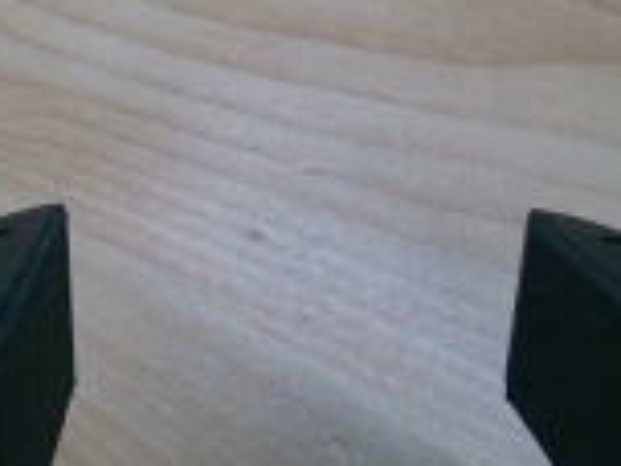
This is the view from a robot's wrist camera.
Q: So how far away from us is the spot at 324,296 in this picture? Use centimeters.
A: 14.2
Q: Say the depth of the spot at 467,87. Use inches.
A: 6.4
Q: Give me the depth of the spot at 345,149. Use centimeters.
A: 15.6
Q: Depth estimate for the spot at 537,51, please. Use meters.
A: 0.166
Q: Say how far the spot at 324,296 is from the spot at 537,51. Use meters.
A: 0.062
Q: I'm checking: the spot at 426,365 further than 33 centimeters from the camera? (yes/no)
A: No
